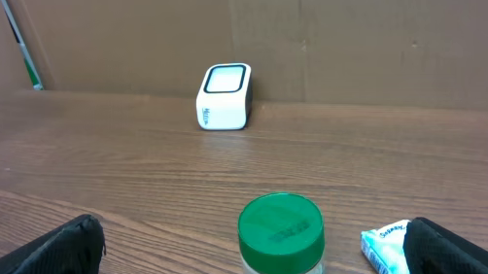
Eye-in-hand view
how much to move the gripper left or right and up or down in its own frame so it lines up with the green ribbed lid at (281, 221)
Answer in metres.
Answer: Right by 0.019 m, then down by 0.101 m
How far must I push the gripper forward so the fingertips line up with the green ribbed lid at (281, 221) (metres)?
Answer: About 0.113 m
